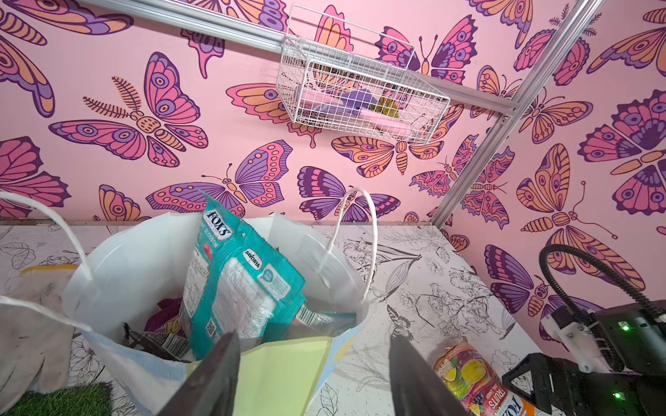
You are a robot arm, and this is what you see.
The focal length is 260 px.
Input: Which is farther out, the surface at x=349, y=92 or the surface at x=482, y=122?
A) the surface at x=349, y=92 B) the surface at x=482, y=122
Output: B
Input: Looking at this photo, what's the depth of the surface at x=91, y=196?
A) 485cm B) 50cm C) 106cm D) 227cm
Output: B
Input: The surface at x=361, y=181 further away than the surface at x=284, y=378?
A) Yes B) No
Output: A
Input: Distance from camera to the surface at x=316, y=379 minus distance to the surface at x=122, y=348: what is it?
A) 25cm B) 7cm C) 13cm D) 46cm
Output: B
